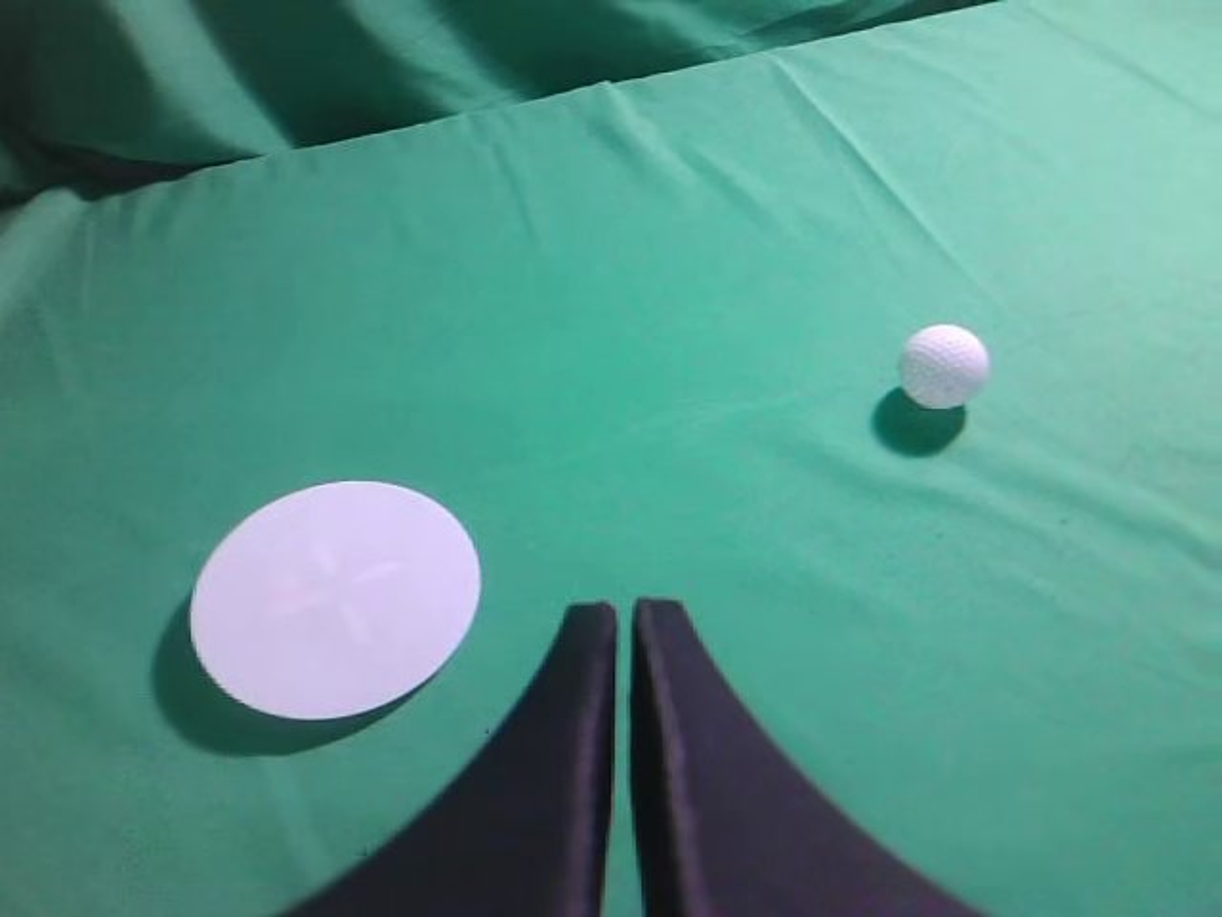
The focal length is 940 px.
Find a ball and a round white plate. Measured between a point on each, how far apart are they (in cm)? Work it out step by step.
Ball: at (944, 363), depth ≈ 42.8 cm
Round white plate: at (329, 606), depth ≈ 39.6 cm
Difference across the image ≈ 28.9 cm
Depth difference = 42.8 − 39.6 = 3.2 cm
Straight-line distance = √(difference across the image² + depth difference²) = √(28.9² + 3.2²) = 29.1 cm
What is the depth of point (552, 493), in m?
0.440
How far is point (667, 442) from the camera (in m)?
0.457
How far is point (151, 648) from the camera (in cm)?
39.7
